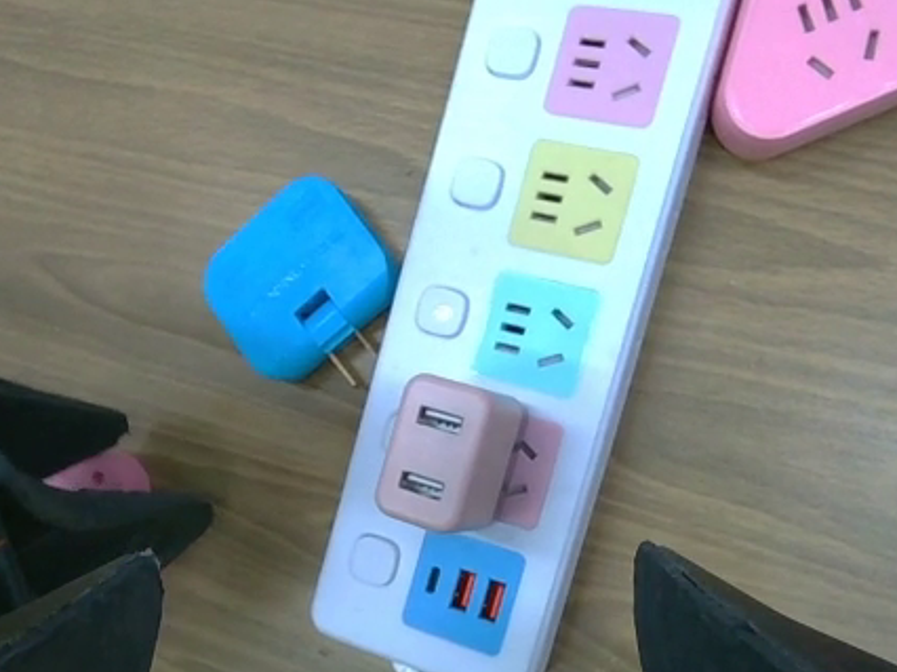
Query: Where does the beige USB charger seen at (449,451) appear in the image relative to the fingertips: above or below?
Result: Above
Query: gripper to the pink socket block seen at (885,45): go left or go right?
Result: Right
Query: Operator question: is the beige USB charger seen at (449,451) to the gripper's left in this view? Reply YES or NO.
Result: NO
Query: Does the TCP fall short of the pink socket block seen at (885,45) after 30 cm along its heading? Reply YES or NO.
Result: NO
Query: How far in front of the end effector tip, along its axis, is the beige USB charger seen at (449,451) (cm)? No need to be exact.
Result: 6 cm
